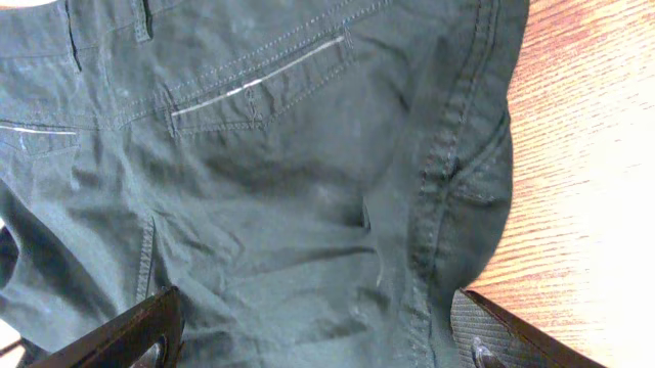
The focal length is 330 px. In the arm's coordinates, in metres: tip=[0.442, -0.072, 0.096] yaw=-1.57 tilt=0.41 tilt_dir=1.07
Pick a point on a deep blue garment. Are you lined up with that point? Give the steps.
Deep blue garment: at (256, 143)
Where the gripper would land: (389, 207)
Gap right in the image ≈ -0.086 m
Gap up in the image ≈ 0.031 m
Image right, in the arm's axes = (cos(yaw), sin(yaw)) = (cos(-1.57), sin(-1.57)) = (0.001, -1.000)
Image up, in the arm's axes = (-sin(yaw), cos(yaw)) = (1.000, 0.001)
Move = gap right × image right + gap up × image up = -0.086 × (0.001, -1.000) + 0.031 × (1.000, 0.001) = (0.031, 0.086) m
Goal = tip + move = (0.442, -0.072) + (0.031, 0.086) = (0.473, 0.014) m
Length of the move = √(0.031² + 0.086²) = 0.091 m
Lined up (within 0.02 m)? 0.091 ≥ 0.02, so no
